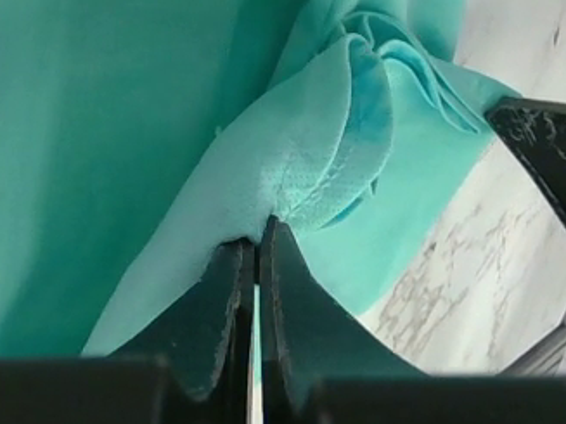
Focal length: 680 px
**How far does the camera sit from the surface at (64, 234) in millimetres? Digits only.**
214

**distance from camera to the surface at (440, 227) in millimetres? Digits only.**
418

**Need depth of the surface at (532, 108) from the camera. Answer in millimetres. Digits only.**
271

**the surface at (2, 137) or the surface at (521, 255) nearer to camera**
surface at (2, 137)

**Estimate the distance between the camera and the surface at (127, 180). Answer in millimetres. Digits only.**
221

